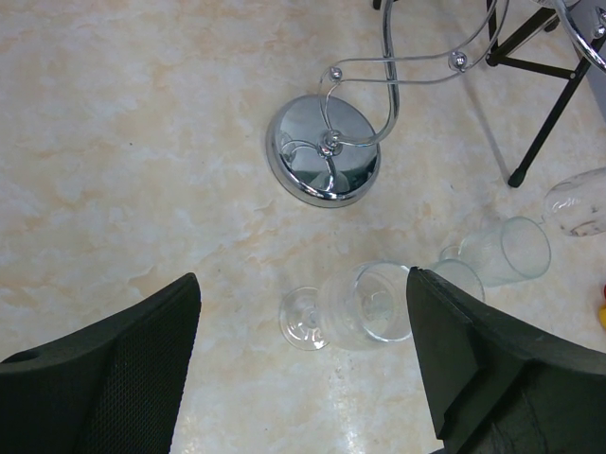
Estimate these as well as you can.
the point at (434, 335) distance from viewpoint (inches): 4.7
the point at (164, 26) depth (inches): 19.6
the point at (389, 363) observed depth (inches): 18.3
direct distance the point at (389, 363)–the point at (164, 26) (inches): 19.0
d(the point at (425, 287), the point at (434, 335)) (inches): 0.6
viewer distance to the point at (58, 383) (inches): 2.4
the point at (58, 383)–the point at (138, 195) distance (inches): 15.8
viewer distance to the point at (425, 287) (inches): 5.1
